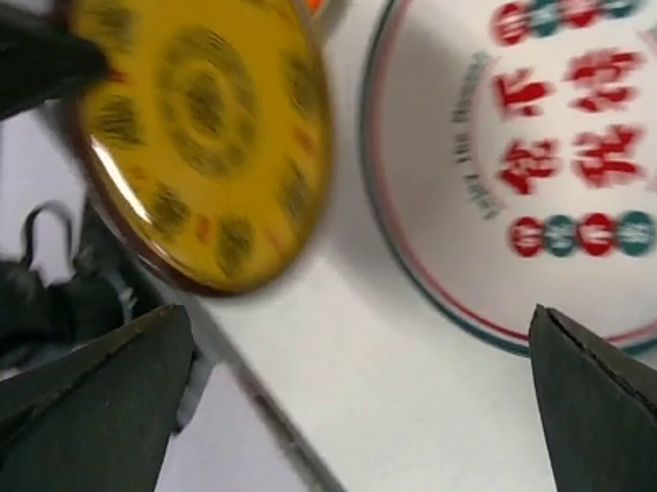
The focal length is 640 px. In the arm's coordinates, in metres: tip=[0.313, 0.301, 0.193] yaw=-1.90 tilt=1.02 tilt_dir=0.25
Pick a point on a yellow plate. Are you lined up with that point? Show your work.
Yellow plate: pixel (202, 141)
Where the gripper would land if lowered vertically: (619, 267)
Error right in the image ≈ -0.118 m
Error up in the image ≈ 0.048 m
Image right, in the arm's axes = (cos(yaw), sin(yaw)) = (cos(-1.90), sin(-1.90)) = (-0.323, -0.946)
Image up, in the arm's axes = (-sin(yaw), cos(yaw)) = (0.946, -0.323)
Move = error right × image right + error up × image up = -0.118 × (-0.323, -0.946) + 0.048 × (0.946, -0.323) = (0.084, 0.096) m
Target = tip + move = (0.313, 0.301) + (0.084, 0.096) = (0.397, 0.397) m
Distance to move = √(0.084² + 0.096²) = 0.128 m
Lined up (within 0.02 m)? 0.128 ≥ 0.02, so no
